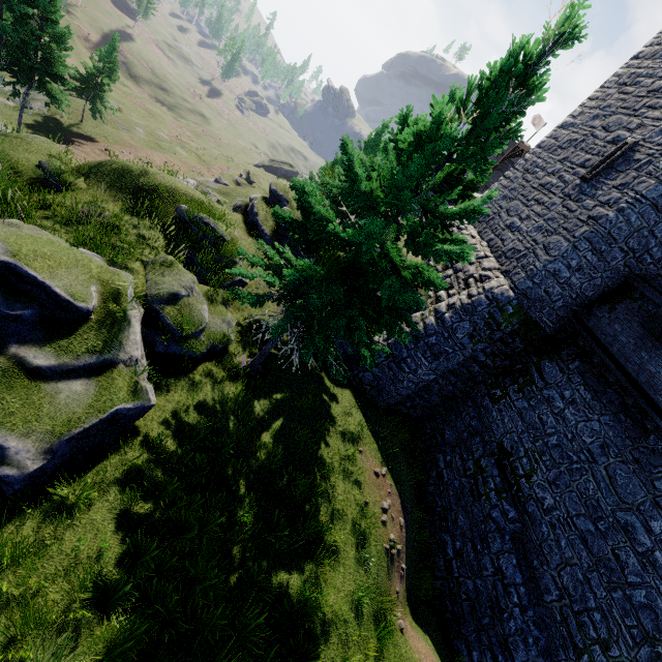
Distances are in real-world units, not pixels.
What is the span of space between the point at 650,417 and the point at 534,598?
7373 millimetres

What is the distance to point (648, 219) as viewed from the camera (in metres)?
12.1

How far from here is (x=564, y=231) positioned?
13.9m

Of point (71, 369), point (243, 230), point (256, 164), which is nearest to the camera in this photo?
point (71, 369)

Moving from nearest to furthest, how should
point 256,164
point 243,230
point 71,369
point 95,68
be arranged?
point 71,369 → point 243,230 → point 95,68 → point 256,164

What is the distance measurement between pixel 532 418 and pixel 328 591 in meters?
11.1

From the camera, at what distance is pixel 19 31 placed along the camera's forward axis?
77.7 ft

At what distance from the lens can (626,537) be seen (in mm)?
10461

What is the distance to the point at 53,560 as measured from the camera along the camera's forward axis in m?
6.45

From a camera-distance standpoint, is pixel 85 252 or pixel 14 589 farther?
pixel 85 252

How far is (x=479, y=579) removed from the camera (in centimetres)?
1237

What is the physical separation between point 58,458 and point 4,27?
31441 mm

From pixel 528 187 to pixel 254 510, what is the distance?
19.6 m

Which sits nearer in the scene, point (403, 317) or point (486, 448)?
point (403, 317)

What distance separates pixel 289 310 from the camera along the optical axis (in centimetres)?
886

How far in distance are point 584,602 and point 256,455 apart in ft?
37.5

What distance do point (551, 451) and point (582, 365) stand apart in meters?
3.77

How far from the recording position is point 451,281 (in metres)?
16.9

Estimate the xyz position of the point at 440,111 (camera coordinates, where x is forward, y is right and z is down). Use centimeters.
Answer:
(664, 219, -441)

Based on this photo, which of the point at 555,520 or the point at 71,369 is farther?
the point at 555,520

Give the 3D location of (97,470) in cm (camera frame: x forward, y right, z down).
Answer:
(793, -559, 333)

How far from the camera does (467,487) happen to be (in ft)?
47.8

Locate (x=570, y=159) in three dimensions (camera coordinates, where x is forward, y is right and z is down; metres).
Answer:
(16.00, 11.57, -8.27)
